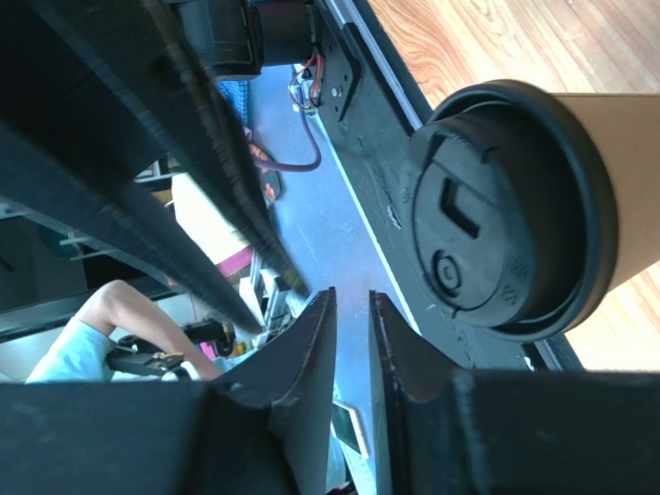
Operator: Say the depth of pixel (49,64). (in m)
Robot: It's 0.103 m away.
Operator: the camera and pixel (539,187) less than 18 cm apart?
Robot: yes
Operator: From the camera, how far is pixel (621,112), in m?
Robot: Somewhere near 0.127 m.
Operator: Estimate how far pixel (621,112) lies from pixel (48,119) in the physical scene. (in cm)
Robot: 15.6 cm or so.
